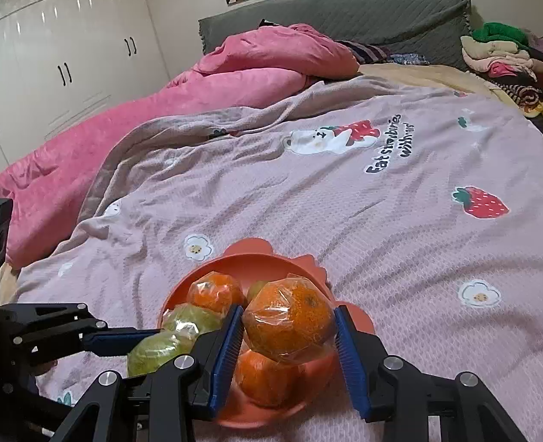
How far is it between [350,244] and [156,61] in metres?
3.01

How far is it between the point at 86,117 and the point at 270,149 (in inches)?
92.51

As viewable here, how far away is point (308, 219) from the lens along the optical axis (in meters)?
0.27

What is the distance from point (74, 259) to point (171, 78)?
2.81m

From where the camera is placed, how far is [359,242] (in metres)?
0.23

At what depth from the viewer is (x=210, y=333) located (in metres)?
0.09

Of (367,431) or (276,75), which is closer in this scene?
(367,431)

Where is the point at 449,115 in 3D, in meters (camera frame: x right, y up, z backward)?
(0.378, 0.241, -0.444)

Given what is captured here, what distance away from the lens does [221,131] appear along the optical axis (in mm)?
484

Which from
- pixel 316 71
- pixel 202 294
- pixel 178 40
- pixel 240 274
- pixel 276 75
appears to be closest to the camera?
pixel 202 294

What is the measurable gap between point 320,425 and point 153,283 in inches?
8.25

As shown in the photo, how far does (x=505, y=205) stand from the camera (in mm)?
212

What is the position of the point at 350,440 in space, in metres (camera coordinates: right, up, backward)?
(0.043, -0.122, -0.105)

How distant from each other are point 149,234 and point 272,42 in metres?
0.80

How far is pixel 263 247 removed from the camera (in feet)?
0.79

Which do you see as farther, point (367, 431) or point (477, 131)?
point (477, 131)

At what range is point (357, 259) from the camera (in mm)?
211

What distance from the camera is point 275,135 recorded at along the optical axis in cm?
43.0

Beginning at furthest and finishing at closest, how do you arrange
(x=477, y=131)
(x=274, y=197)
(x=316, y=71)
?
(x=316, y=71)
(x=477, y=131)
(x=274, y=197)

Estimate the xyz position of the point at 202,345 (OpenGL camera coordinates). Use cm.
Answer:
(-2.6, -4.5, -8.6)

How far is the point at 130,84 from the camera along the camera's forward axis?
2113mm

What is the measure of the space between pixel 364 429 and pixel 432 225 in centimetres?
18.7

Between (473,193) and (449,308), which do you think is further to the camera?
(473,193)
